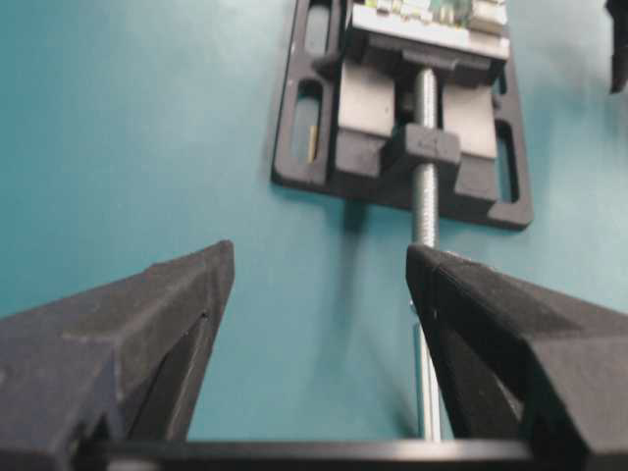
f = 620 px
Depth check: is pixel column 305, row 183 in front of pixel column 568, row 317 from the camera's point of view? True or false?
False.
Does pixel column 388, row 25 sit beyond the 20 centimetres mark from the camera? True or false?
True.
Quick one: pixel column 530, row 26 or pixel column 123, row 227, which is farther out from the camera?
pixel column 530, row 26
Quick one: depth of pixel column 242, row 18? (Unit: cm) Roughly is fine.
44
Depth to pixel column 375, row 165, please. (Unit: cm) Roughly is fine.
36
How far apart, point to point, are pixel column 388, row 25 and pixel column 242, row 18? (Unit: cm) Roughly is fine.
11
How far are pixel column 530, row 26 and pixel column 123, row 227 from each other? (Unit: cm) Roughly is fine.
37
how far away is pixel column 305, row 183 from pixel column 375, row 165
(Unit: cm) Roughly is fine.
4
